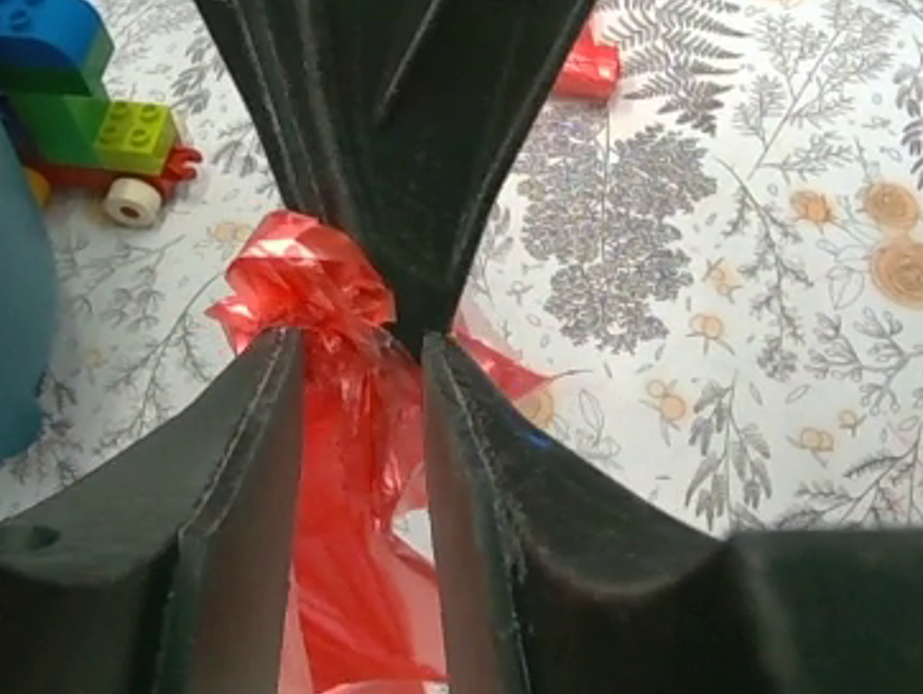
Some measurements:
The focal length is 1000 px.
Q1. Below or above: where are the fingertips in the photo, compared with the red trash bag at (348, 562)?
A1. above

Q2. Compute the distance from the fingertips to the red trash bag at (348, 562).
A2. 3.6 cm

